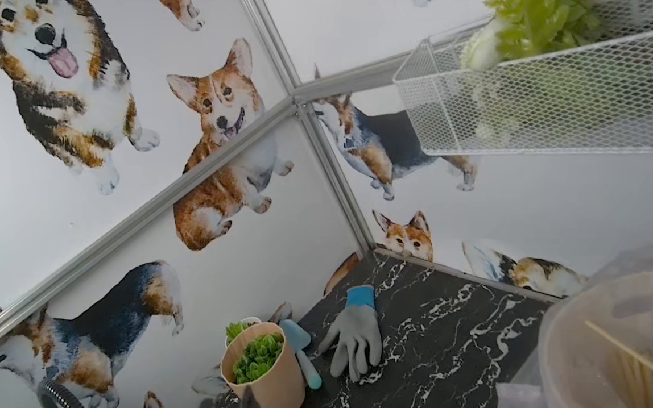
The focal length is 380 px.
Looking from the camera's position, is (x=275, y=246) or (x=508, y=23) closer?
(x=508, y=23)

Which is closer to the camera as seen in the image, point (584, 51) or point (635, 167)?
point (584, 51)

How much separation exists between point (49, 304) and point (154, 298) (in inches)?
7.85

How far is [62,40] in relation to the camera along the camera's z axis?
0.594 meters

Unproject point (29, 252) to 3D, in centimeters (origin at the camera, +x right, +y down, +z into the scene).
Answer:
(-53.1, 8.2, 58.4)

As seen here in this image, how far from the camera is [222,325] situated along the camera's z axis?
0.844 m

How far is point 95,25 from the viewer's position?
62.7 centimetres

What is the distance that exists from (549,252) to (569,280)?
55 millimetres

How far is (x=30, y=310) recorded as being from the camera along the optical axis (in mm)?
579

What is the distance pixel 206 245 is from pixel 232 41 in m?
0.420

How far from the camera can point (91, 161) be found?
640mm

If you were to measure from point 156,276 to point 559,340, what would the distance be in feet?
2.135

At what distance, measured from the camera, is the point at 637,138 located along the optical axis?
408 mm

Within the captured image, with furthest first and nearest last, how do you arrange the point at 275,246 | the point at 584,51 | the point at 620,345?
the point at 275,246
the point at 620,345
the point at 584,51

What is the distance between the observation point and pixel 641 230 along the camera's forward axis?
0.611 meters

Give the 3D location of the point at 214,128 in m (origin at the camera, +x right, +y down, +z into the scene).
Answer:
(-0.245, -0.152, 0.791)

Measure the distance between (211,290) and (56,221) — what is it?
35.0 centimetres

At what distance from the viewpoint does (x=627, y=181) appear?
1.925 ft

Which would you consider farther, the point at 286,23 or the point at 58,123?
the point at 286,23

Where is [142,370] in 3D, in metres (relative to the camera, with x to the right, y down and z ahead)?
(-0.388, 0.329, 0.739)

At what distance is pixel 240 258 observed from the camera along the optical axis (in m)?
0.857

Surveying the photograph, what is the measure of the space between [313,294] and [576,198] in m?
0.565

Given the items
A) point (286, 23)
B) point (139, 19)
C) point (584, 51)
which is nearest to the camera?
point (584, 51)
